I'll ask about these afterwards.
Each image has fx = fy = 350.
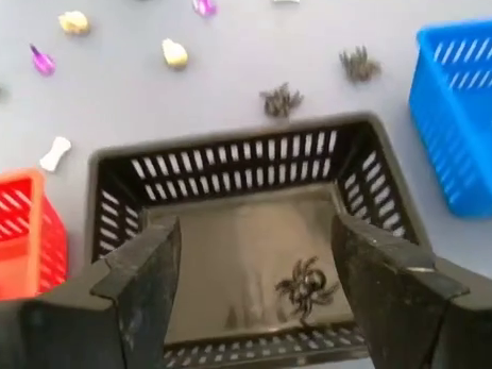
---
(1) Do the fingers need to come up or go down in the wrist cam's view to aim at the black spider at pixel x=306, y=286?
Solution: Looks like down.
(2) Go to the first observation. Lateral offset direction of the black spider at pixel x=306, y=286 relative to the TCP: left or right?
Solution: Right, I think.
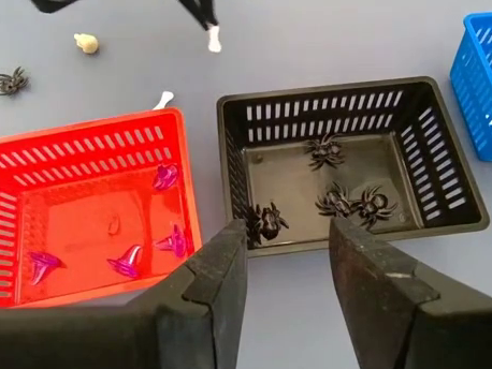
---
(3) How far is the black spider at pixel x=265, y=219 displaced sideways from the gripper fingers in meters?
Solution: Maybe 0.001 meters to the left.
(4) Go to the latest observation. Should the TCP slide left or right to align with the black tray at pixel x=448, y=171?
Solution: Pretty sure it's right.
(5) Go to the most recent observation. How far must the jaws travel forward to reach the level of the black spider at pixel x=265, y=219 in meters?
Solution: Approx. 0.138 meters.
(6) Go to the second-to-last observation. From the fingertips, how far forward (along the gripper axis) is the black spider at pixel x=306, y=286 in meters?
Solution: Approx. 0.063 meters.
